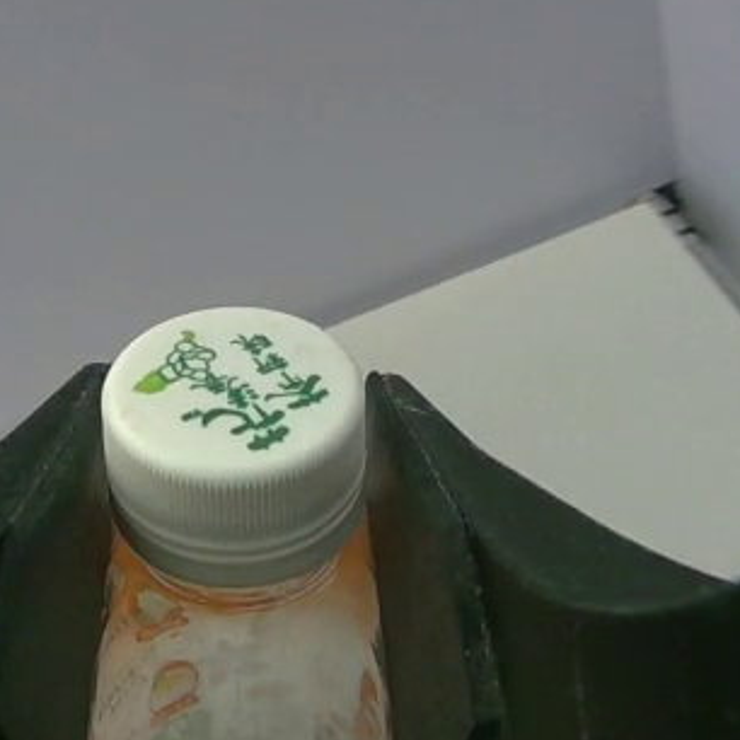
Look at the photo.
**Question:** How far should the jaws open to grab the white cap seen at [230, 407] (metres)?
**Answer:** 0.030m

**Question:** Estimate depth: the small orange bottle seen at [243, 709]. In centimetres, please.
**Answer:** 11.1cm

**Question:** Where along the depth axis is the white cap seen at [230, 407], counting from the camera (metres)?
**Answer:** 0.111m

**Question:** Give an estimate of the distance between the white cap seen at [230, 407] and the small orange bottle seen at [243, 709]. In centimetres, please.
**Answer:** 3.6cm

